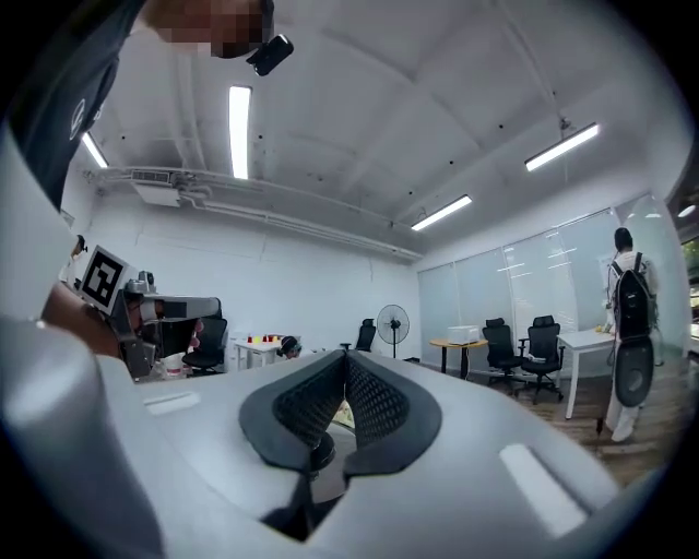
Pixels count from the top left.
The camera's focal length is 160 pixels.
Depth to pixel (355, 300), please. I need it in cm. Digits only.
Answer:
366
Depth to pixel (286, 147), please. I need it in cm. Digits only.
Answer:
240
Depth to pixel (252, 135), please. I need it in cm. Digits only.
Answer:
202
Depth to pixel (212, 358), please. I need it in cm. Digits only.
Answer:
181
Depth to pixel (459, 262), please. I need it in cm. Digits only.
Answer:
340
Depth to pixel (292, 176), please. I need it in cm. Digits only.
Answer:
308
